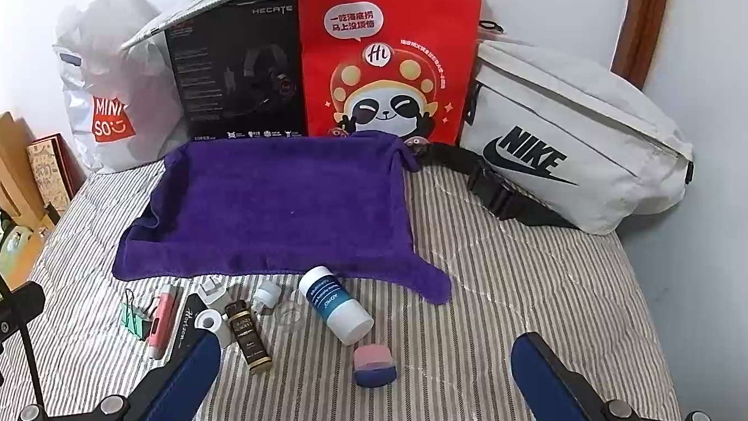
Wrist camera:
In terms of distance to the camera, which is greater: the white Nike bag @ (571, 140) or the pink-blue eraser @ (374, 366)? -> the white Nike bag
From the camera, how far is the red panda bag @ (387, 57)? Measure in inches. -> approximately 15.9 in
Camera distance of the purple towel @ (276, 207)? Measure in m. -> approximately 0.423 m
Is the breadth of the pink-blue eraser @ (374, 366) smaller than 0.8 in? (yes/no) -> no
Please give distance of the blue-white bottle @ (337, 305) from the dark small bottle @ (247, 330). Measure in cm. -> approximately 9.3 cm
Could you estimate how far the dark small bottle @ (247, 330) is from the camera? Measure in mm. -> approximately 306 mm
